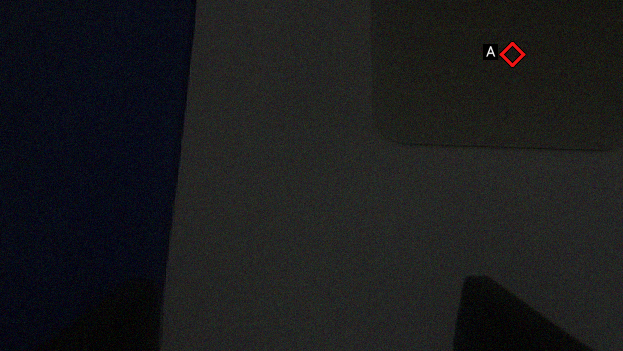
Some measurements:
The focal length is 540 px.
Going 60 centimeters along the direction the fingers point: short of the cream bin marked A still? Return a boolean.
False
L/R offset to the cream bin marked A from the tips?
15.1 centimeters to the right
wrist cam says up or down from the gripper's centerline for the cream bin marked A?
Up
